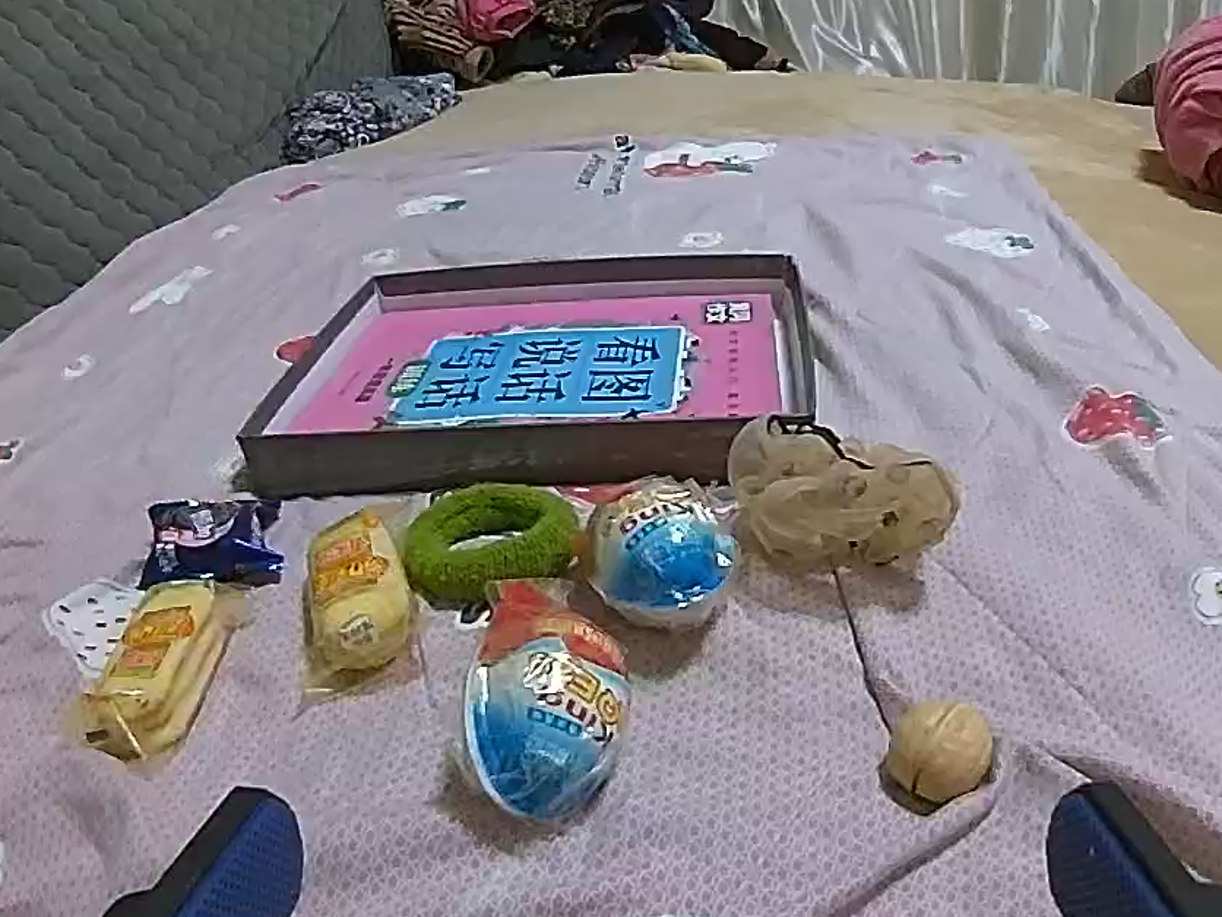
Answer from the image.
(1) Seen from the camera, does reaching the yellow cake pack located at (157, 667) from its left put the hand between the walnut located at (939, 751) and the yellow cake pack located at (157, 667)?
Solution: no
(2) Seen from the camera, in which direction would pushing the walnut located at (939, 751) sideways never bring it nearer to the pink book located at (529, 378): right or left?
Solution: right
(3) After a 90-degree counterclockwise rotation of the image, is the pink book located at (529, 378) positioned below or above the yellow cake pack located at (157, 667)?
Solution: above
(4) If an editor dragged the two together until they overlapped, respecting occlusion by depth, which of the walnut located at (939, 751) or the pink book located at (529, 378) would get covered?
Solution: the pink book
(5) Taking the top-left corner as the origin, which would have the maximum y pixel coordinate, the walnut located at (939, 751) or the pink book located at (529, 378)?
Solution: the walnut
